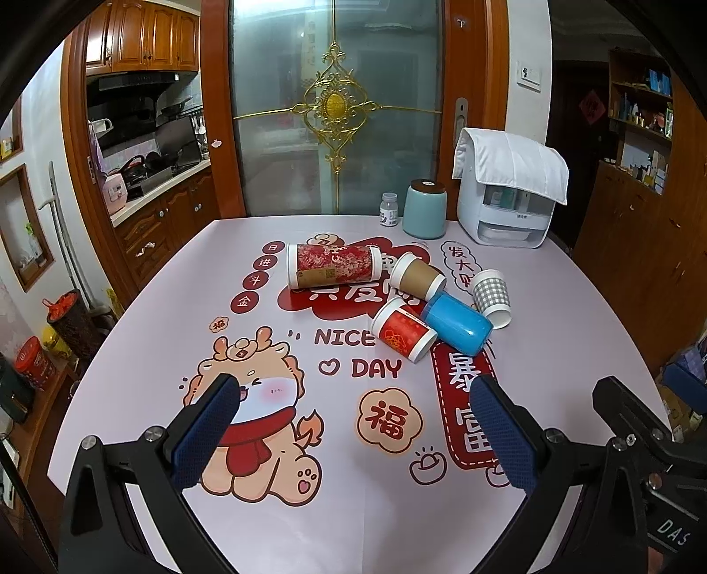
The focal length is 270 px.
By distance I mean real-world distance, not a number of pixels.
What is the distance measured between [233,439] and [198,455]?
10.43 inches

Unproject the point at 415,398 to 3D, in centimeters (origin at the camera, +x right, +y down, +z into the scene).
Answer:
(8.3, 13.1, 33.4)

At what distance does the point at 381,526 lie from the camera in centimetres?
20.9

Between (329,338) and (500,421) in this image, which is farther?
(329,338)

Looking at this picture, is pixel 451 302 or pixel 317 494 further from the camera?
pixel 451 302

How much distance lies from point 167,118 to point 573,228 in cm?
413.8

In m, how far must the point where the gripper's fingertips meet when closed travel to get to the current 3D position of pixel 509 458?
0.084

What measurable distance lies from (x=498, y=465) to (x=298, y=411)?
0.262 metres

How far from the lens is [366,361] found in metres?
0.384

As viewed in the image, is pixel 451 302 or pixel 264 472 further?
pixel 451 302

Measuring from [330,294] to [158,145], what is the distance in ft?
7.906

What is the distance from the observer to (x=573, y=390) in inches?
12.32

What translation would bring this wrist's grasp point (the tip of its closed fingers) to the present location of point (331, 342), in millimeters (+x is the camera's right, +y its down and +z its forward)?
(-31, 32, 282)

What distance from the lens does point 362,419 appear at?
31.4 centimetres

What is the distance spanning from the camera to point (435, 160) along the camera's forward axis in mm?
707

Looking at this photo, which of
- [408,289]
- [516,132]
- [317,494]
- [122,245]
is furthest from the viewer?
[122,245]

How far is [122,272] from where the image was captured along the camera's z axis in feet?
3.385

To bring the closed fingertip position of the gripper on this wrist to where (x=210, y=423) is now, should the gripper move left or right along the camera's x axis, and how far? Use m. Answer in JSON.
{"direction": "left", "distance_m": 0.051}

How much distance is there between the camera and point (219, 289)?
0.513 metres

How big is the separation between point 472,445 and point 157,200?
185.4cm

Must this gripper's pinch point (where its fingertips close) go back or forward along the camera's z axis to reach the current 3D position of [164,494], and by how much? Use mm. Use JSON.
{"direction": "back", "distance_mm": 89}

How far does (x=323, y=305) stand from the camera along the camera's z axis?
47.7cm

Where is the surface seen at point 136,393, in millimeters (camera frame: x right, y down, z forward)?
(-343, 151, 313)

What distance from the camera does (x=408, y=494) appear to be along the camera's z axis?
9.32 inches

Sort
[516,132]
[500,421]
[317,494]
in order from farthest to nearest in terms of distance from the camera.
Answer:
1. [516,132]
2. [317,494]
3. [500,421]

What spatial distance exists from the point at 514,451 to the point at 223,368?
1.289 ft

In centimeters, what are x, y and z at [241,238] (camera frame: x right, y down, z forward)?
(-30.0, -16.5, 68.7)
